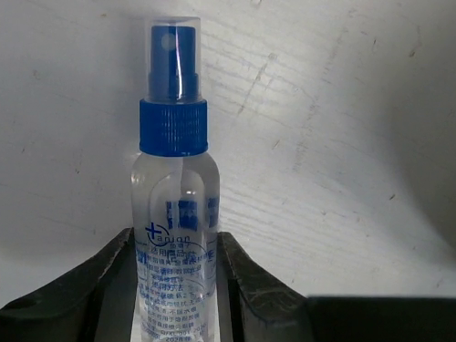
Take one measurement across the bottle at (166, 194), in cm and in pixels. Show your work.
Actual size ≈ 3.1 cm
Opposite edges: (132, 194), (219, 194)
Size in pixels = 219 - 132 = 87 px
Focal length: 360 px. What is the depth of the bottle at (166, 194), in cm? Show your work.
Distance from the camera = focal length · actual size / size in pixels = 360 · 3.1 / 87 = 12.8 cm
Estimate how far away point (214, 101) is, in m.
0.134
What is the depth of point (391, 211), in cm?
16.9
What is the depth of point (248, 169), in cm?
14.7
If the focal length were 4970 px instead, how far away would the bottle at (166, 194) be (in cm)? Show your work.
Distance from the camera = focal length · actual size / size in pixels = 4970 · 3.1 / 87 = 177.1 cm
